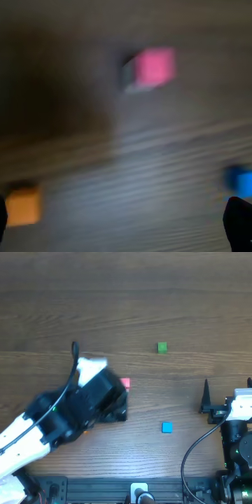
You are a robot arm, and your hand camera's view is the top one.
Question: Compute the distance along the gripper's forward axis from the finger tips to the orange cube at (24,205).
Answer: 72 mm

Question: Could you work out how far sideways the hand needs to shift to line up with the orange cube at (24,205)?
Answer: 83 mm to the left

